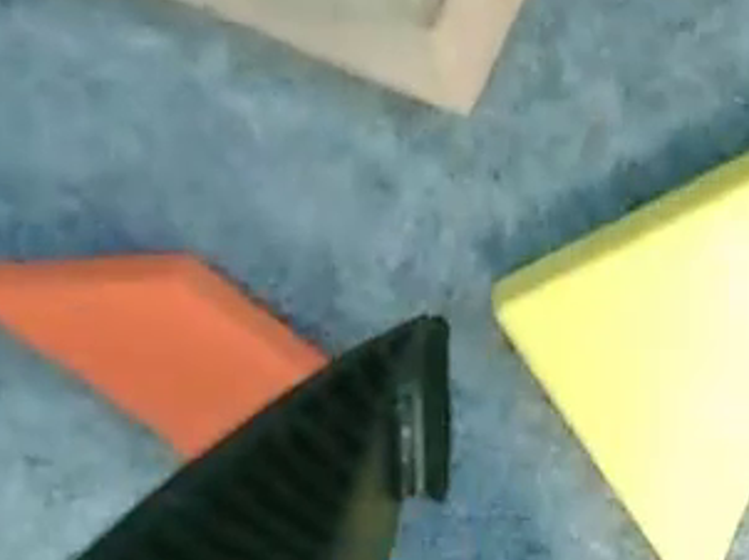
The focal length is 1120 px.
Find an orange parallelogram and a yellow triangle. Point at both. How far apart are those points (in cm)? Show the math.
Orange parallelogram: pixel (145, 335), depth ≈ 17.1 cm
Yellow triangle: pixel (717, 306), depth ≈ 16.7 cm
Difference in the image plane ≈ 8.7 cm
Depth difference = 17.1 - 16.7 = 0.4 cm
Distance = sqrt(difference in the image plane^2 + depth difference^2) = sqrt(8.7^2 + 0.4^2) = 8.7 cm
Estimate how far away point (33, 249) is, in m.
0.176
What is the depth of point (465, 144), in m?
0.169
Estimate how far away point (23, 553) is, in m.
0.197
